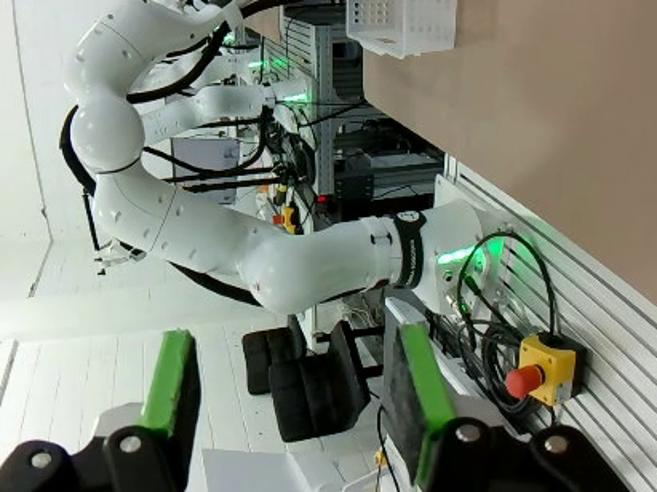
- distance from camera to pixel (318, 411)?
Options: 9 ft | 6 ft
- 9 ft
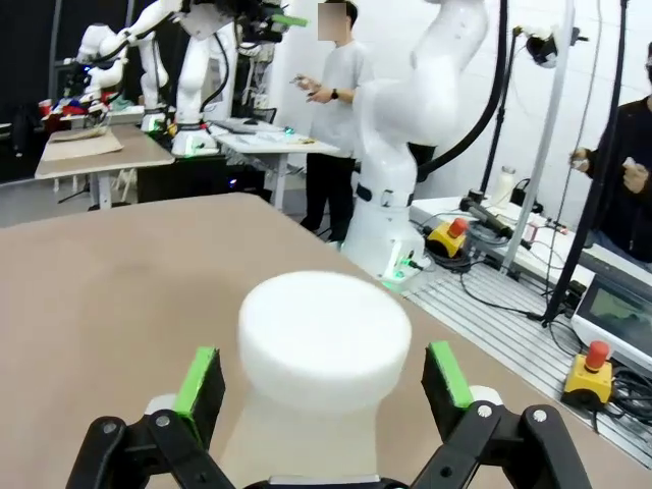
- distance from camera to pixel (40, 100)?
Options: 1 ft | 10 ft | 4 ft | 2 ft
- 10 ft
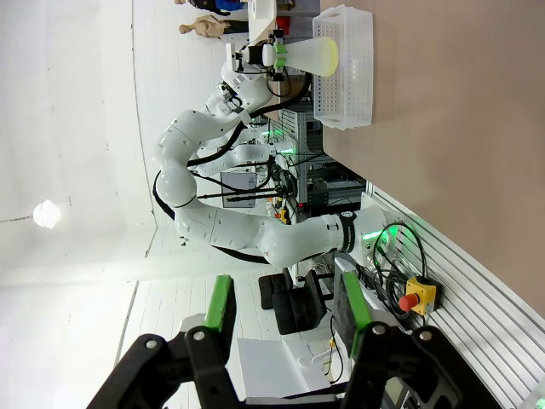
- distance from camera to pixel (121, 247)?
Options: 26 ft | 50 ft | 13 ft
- 13 ft
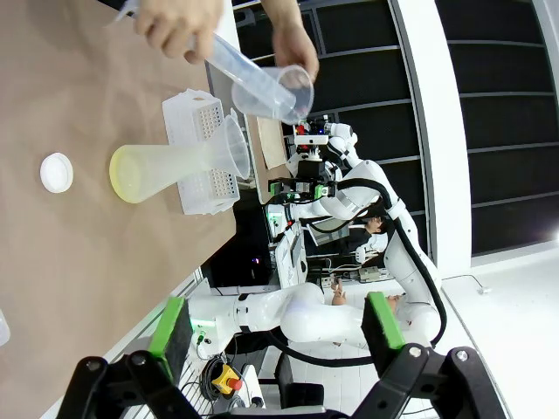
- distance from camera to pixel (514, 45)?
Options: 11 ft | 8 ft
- 11 ft
